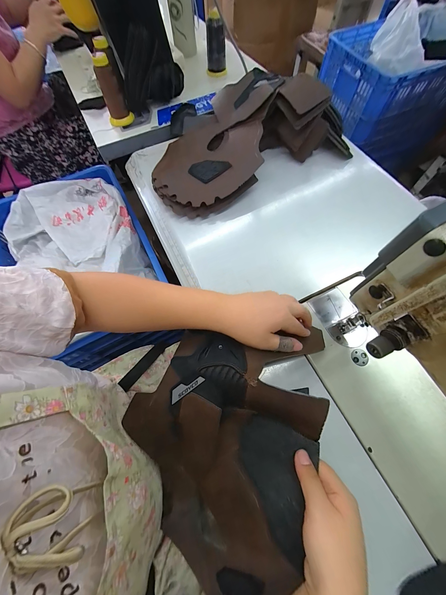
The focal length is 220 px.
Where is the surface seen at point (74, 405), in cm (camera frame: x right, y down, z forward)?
(-14.4, 10.5, 21.8)

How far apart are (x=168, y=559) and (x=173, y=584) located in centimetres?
4.6

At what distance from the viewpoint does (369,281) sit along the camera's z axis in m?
0.24

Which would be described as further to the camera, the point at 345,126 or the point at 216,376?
the point at 345,126

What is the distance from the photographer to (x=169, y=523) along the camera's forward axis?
12.91 inches

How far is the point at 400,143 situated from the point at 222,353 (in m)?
1.50

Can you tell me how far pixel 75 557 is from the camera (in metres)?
0.15

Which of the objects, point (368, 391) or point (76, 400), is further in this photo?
point (368, 391)

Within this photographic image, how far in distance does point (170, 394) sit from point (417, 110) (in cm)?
149.4

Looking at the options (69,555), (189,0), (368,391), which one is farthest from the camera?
(189,0)

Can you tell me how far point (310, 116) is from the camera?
0.45 metres

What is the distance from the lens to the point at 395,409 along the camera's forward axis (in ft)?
1.04

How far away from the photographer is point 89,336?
51.3 cm

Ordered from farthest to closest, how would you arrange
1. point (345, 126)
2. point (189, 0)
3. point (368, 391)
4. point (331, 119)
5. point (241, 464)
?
1. point (345, 126)
2. point (189, 0)
3. point (331, 119)
4. point (368, 391)
5. point (241, 464)

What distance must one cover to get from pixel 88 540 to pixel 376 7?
2.61m

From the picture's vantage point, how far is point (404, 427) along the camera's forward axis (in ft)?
1.00

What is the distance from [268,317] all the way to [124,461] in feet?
0.71

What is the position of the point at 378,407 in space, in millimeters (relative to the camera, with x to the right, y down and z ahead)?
(222, 156, 321)

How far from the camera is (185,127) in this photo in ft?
1.80

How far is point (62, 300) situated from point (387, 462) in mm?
447

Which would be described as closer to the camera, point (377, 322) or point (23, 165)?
point (377, 322)

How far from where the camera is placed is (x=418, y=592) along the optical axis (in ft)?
0.79

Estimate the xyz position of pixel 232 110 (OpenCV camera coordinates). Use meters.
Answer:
(0.021, -0.418, 0.503)
